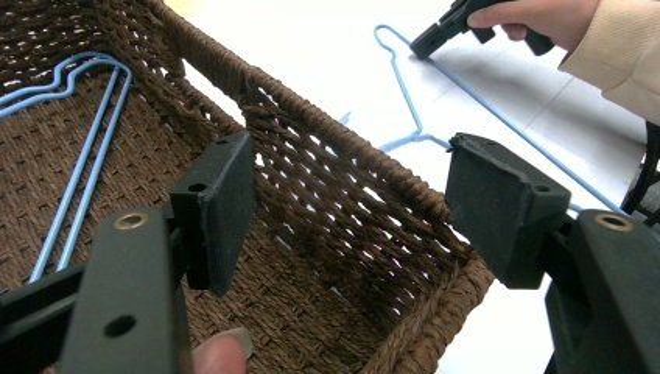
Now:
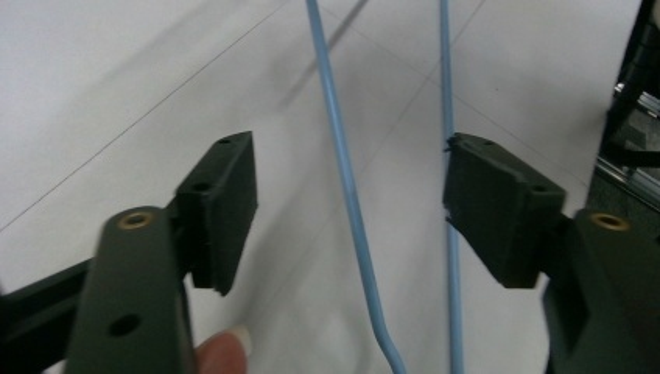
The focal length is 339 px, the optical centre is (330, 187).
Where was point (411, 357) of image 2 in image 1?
hidden
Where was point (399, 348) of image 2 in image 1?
hidden
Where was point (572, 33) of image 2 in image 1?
[620, 113]
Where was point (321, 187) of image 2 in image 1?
hidden
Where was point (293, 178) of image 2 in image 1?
hidden
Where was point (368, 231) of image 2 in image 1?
hidden
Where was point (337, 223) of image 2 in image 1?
hidden
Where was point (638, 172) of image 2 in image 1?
out of view
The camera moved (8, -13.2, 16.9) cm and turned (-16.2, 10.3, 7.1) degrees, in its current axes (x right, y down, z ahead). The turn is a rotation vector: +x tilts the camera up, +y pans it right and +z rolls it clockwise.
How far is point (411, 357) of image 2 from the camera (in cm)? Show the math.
Match in image 1: hidden, so can't triangulate
Depth ≈ 13.2 cm
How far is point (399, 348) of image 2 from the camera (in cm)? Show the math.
Match in image 1: hidden, so can't triangulate
Depth ≈ 13.2 cm
